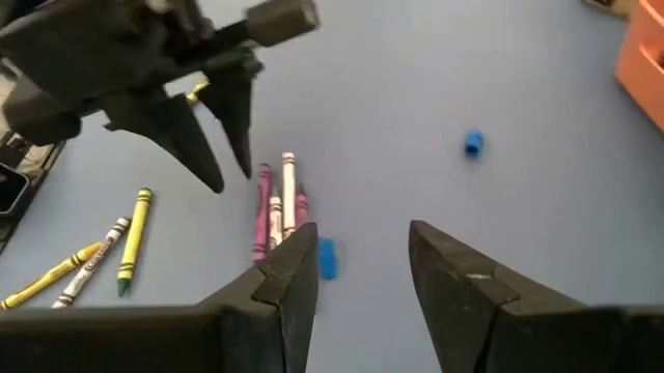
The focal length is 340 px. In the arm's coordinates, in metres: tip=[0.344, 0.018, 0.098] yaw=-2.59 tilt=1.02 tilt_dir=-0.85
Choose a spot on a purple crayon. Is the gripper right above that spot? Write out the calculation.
Purple crayon: at (261, 213)
Where the gripper would land: (397, 320)
Offset right in the picture ≈ -0.085 m
Offset up in the picture ≈ 0.077 m
Picture right, in the arm's axes = (cos(yaw), sin(yaw)) = (cos(-2.59), sin(-2.59)) = (-0.852, -0.524)
Picture up, in the arm's axes = (-sin(yaw), cos(yaw)) = (0.524, -0.852)
Move = offset right * picture right + offset up * picture up = -0.085 * (-0.852, -0.524) + 0.077 * (0.524, -0.852) = (0.113, -0.021) m
New position = tip + move = (0.344, 0.018) + (0.113, -0.021) = (0.457, -0.003) m
Length of the move = sqrt(0.113^2 + (-0.021)^2) = 0.115 m
Lined up (within 0.02 m)? 0.115 >= 0.02, so no
